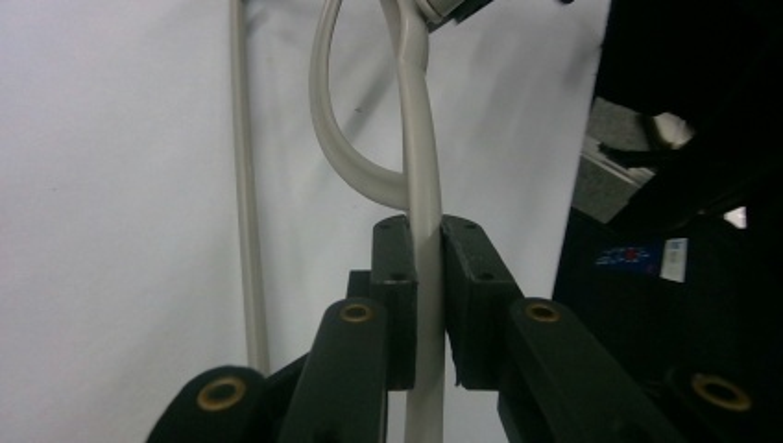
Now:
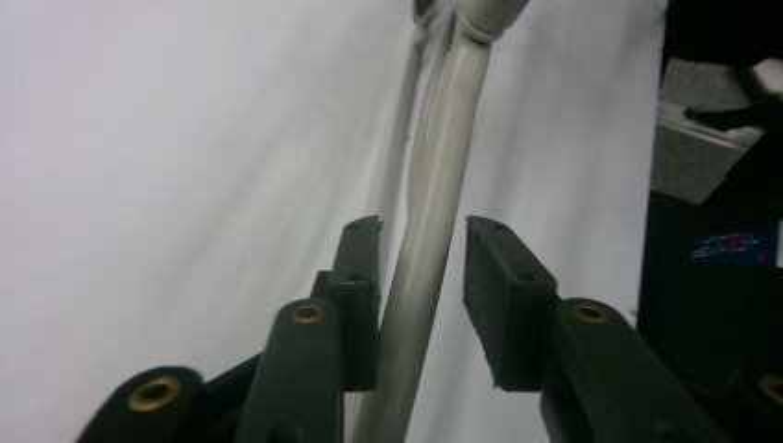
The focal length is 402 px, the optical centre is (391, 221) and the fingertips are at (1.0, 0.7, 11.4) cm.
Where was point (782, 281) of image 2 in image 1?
[665, 289]
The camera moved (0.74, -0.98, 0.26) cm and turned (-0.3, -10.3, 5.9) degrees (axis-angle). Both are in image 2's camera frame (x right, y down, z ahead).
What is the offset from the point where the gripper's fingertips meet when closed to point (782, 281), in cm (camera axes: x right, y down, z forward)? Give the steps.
In image 1: (665, 289)
Lens distortion: small
Corrected for the turn = (665, 289) rotated by (0.3, 10.3, -5.9) degrees = (794, 260)
Disparity in y = 260 - 281 = -21 px
Pixels from centre = 260 - 221 = 39 px
Depth = (focal length · move down - pixels from centre · move ahead) / disparity = (402 · (-0.98) - 39 · 0.26) / (-21) = (-393.96 - 10.14) / (-21) = -404.1 / (-21) = 19.2 cm
Right of the camera = (x - centre x) · depth / focal length = (782 - 391) · 19.2 / 402 = 18.7 cm
Down from the camera = (y - centre y) · depth / focal length = (281 - 221) · 19.2 / 402 = 2.9 cm
From the fingertips = (right, down, depth) - fingertips = (18.7, 2.9, 19.2) - (1.0, 0.7, 11.4) = (17.7, 2.2, 7.8) cm
Between the fingers? no
